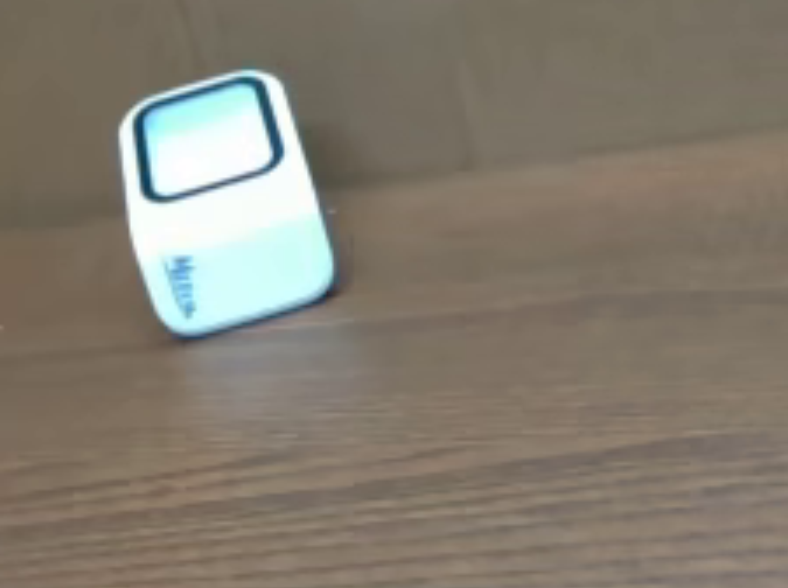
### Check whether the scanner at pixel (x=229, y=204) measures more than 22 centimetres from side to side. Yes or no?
No.

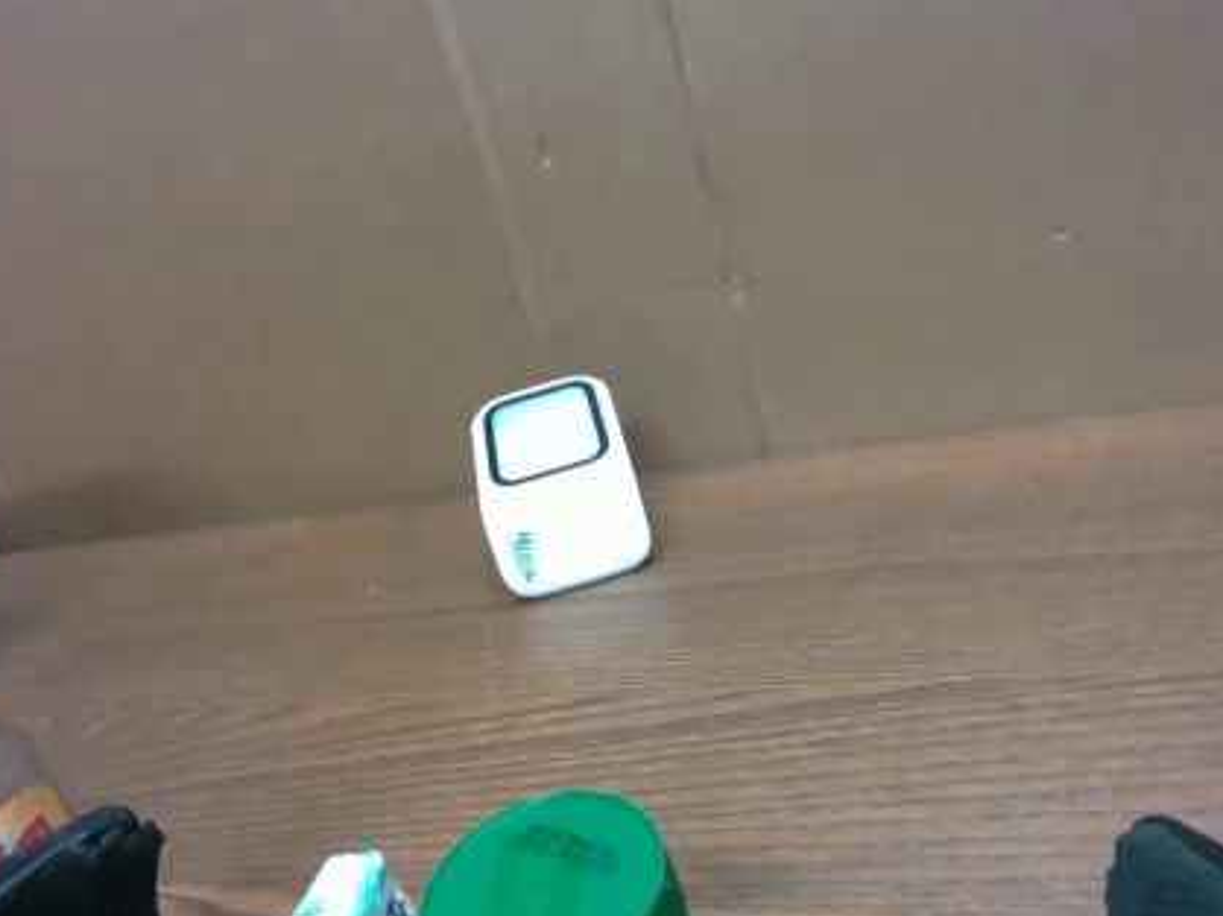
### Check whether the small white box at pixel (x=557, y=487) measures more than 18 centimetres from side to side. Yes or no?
No.

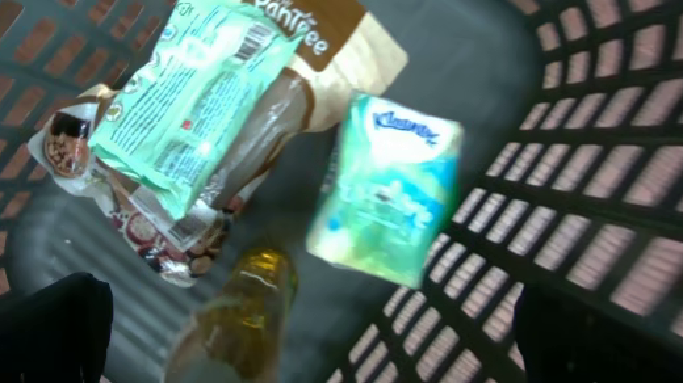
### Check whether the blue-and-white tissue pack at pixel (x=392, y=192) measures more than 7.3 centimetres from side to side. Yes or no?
No.

